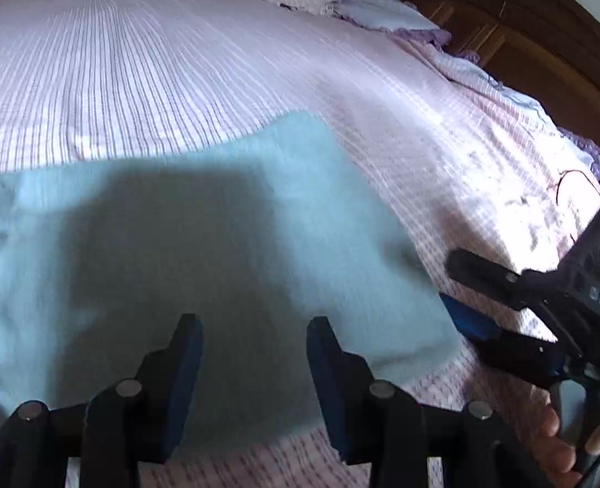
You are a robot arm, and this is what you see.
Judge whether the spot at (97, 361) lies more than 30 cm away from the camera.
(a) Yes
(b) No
b
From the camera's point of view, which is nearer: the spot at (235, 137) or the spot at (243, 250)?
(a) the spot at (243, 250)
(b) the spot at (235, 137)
a
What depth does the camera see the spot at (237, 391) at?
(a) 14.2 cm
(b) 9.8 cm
a
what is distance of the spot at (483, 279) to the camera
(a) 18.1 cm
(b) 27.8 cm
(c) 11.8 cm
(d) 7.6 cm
a
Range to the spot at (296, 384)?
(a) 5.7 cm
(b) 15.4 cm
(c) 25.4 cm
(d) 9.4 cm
b
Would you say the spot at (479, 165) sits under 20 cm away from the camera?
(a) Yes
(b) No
b
